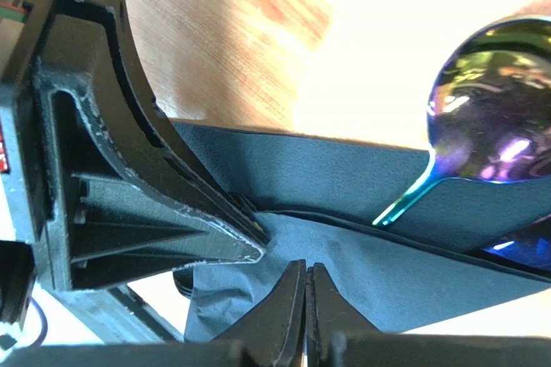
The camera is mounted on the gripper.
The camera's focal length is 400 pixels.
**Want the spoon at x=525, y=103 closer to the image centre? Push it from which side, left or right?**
right

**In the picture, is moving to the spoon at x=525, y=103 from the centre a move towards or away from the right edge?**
towards

